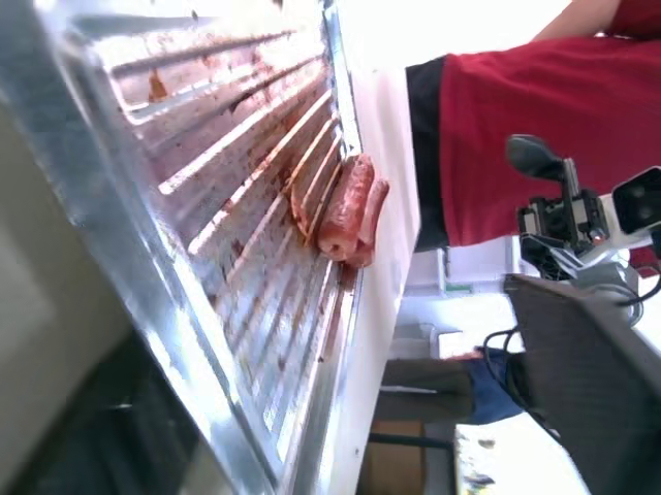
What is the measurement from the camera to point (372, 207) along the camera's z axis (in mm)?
216

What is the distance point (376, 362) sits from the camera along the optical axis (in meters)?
0.293

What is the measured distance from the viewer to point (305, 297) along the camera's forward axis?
0.157m

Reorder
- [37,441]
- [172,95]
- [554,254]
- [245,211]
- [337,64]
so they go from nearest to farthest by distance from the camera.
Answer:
[37,441] → [172,95] → [245,211] → [337,64] → [554,254]

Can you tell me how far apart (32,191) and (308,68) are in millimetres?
134

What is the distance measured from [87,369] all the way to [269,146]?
0.288 feet

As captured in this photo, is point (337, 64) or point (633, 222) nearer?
point (337, 64)

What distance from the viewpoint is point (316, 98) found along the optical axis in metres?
0.184

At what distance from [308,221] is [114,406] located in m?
0.112

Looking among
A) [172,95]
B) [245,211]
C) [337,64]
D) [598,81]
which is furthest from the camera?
[598,81]

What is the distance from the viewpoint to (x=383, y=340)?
0.313 m

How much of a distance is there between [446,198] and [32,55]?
2.286 ft

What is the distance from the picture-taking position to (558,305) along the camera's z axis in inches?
2.97

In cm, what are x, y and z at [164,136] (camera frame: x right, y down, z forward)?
(-3.3, -2.2, 8.0)

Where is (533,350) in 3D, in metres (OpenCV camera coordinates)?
(0.042, 0.021, 0.084)

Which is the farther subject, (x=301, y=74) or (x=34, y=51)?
(x=301, y=74)

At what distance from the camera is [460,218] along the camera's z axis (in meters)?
0.719

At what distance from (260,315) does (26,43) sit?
0.262 ft

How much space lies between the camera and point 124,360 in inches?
2.80

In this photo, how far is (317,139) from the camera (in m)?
0.185

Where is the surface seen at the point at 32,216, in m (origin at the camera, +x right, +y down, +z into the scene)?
(-0.050, -0.006, 0.067)

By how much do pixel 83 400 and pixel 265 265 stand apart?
66mm

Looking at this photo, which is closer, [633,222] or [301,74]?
[301,74]
